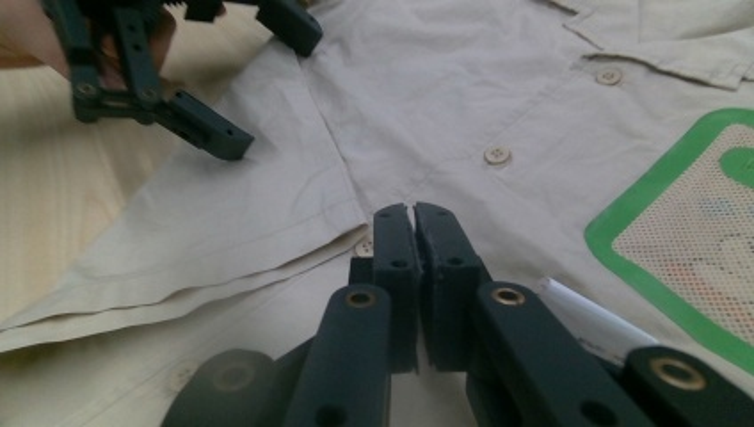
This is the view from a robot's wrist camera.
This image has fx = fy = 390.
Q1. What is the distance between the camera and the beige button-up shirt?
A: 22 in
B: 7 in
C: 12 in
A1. B

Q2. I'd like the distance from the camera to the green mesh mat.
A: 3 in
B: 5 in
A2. B

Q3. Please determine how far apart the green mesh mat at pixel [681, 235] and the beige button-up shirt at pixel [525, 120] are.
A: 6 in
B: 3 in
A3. B

